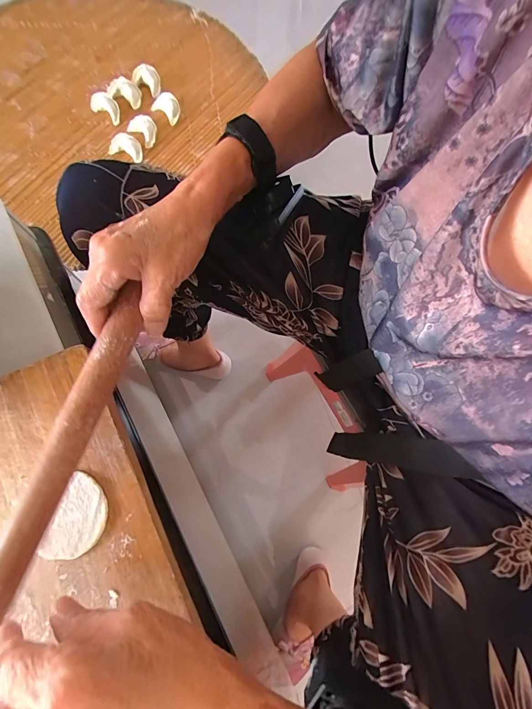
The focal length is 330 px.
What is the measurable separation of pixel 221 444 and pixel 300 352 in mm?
321

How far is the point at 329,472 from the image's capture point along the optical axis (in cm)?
70.6

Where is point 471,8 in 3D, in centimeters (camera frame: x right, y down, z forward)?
(10.5, -17.7, 16.8)

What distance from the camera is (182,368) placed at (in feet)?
2.20

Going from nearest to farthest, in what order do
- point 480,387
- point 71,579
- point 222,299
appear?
1. point 480,387
2. point 71,579
3. point 222,299

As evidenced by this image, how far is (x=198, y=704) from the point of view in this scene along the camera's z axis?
154mm

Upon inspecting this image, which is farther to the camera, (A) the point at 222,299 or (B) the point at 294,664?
(B) the point at 294,664

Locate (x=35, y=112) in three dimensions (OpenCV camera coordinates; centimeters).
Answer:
(-42.2, -44.5, 60.1)

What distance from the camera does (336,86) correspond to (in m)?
0.29

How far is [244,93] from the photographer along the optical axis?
627 mm

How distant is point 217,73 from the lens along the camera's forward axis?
62.0cm

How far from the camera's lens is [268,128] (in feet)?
0.91

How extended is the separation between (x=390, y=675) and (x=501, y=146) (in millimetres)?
363

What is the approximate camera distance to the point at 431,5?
0.600ft

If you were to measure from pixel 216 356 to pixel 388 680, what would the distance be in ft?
1.74

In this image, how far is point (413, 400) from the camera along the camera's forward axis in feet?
0.85

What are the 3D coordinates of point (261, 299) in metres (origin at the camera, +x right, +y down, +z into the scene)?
(-0.005, -0.061, 0.360)

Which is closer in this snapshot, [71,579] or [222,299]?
[71,579]

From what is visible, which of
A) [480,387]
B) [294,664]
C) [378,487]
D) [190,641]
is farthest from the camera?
[294,664]

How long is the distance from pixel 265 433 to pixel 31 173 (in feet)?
2.16

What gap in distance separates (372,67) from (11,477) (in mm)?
405

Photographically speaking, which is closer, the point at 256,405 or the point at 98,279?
the point at 98,279

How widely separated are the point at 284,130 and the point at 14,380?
1.034 ft
